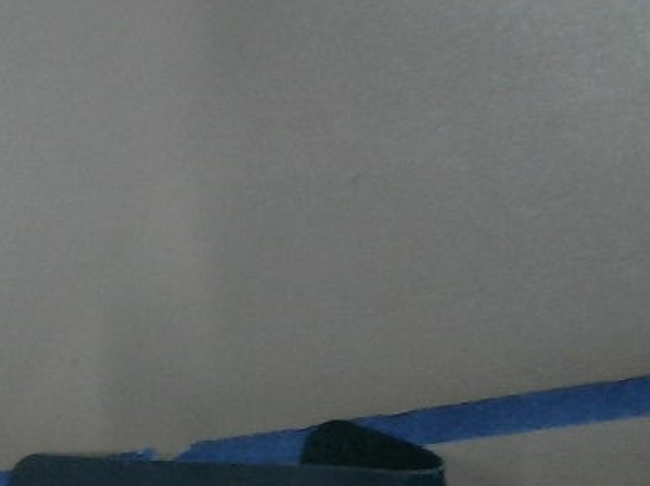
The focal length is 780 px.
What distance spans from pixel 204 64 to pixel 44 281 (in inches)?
3.64

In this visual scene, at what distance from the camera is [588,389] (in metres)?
0.203

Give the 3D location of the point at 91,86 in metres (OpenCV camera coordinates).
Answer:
(-0.082, -0.055, 0.276)

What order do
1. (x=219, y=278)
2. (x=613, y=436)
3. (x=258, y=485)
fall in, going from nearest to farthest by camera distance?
(x=613, y=436)
(x=258, y=485)
(x=219, y=278)

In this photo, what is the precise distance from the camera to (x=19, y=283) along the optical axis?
0.272 metres

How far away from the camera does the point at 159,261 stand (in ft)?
0.834

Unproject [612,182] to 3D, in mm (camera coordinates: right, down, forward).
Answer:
(78, -16, 211)

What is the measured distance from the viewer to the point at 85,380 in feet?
0.839

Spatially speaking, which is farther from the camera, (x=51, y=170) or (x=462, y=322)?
(x=51, y=170)

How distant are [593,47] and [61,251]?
18.2 cm

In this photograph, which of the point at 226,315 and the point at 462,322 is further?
the point at 226,315

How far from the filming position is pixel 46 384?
0.261 meters

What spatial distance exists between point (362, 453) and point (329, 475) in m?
0.011

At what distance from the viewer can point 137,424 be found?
0.246 metres

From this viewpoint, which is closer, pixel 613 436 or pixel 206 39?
pixel 613 436

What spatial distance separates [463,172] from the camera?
226 millimetres

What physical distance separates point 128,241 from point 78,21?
0.087 meters

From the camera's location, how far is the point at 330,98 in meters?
0.244

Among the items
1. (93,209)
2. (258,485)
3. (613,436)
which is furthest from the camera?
(93,209)

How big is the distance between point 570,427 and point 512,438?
1.5 centimetres

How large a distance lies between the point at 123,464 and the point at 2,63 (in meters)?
0.157

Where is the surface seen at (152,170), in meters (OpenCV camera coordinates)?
(-0.058, -0.024, 0.262)

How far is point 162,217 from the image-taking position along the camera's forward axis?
25.7 centimetres
